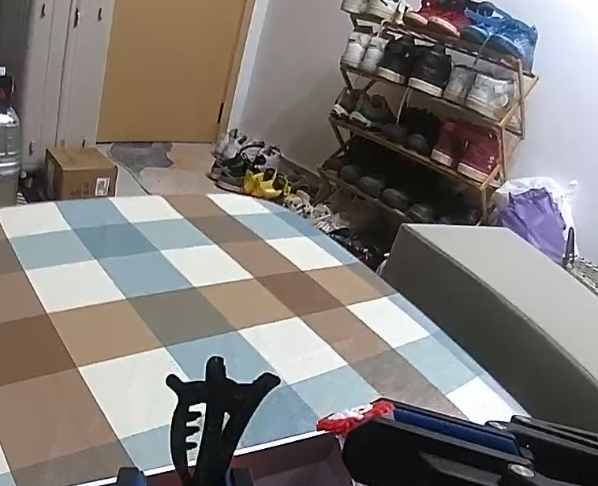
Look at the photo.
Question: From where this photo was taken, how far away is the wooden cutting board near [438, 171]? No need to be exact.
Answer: Not in this picture.

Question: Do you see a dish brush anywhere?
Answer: Nope.

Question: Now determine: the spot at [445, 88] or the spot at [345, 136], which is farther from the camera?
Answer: The spot at [345, 136].

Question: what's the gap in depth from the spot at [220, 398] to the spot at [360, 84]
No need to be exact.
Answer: 1.7 m.

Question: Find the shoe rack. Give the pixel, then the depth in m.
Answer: [427, 110], 1.6 m

